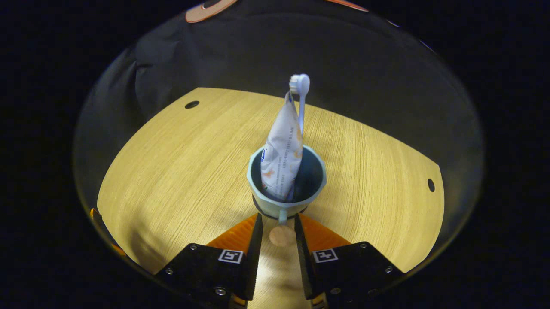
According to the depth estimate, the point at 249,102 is 40.5 cm from the camera.
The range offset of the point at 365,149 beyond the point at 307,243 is 22.2 cm.
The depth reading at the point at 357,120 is 37.7 cm.
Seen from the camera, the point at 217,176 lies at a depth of 24.5 cm.
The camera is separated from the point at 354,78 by 24.8 cm.
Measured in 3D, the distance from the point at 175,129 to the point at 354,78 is 52.0 cm.
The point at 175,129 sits 32.2 cm from the camera.
